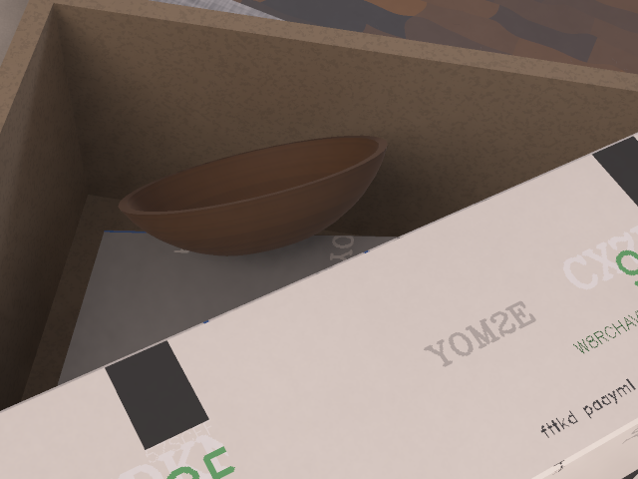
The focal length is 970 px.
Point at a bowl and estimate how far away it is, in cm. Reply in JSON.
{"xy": [253, 180], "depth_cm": 38.1}
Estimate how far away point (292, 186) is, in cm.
37.6
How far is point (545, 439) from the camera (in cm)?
17.3
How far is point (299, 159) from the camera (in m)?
0.380
